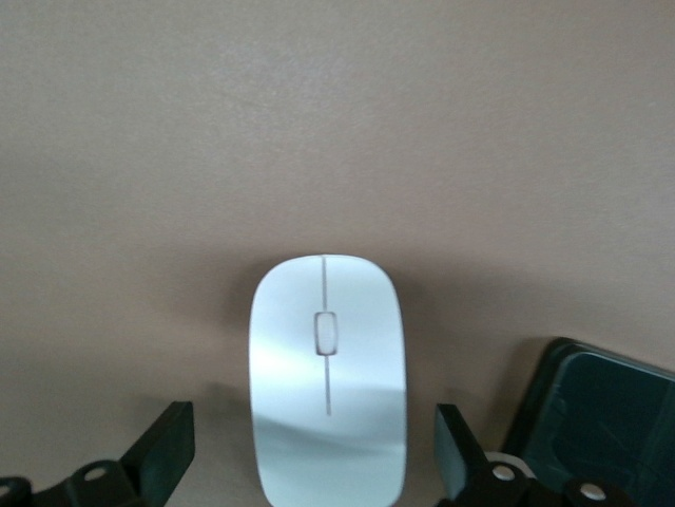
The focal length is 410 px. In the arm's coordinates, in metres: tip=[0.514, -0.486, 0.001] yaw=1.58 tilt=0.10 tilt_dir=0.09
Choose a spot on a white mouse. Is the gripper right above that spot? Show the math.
White mouse: pixel (328, 380)
Going straight down, the gripper lands at: (315, 412)
Offset right in the picture ≈ 0.006 m
Offset up in the picture ≈ 0.017 m
Picture right, in the arm's axes = (cos(yaw), sin(yaw)) = (cos(1.58), sin(1.58)) = (-0.009, 1.000)
Picture up, in the arm's axes = (-sin(yaw), cos(yaw)) = (-1.000, -0.009)
Move = offset right × picture right + offset up × picture up = 0.006 × (-0.009, 1.000) + 0.017 × (-1.000, -0.009) = (-0.017, 0.006) m
Goal = tip + move = (0.514, -0.486) + (-0.017, 0.006) = (0.497, -0.480) m
Length of the move = √((-0.017)² + 0.006²) = 0.018 m
Lined up (within 0.02 m)? 0.018 < 0.02, so yes
